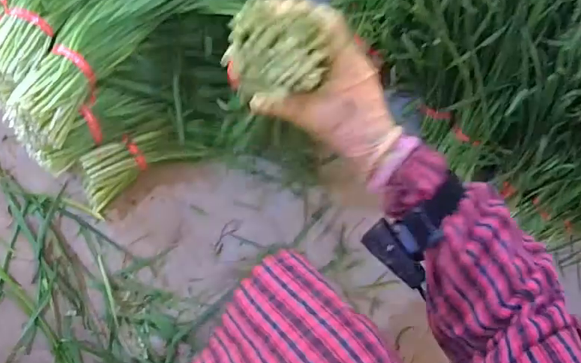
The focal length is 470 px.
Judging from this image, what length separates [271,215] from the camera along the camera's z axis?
78.6 centimetres

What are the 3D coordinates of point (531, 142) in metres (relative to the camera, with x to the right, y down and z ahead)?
(0.448, -0.063, 0.756)

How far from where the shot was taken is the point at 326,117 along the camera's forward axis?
385 mm

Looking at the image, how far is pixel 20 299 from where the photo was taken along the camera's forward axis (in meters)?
0.607

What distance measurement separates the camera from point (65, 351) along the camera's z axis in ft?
2.002

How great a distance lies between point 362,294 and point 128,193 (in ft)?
1.460

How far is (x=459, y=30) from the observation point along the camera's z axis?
0.664 metres

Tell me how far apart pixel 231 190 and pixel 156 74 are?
8.96 inches

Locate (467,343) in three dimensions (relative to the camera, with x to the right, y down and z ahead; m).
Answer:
(0.163, 0.133, 0.366)

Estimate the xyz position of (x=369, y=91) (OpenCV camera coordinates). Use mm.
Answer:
(72, -76, 396)

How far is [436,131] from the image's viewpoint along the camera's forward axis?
2.896 ft

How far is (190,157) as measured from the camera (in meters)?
0.727

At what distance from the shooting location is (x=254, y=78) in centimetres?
36.7

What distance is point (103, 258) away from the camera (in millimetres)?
662
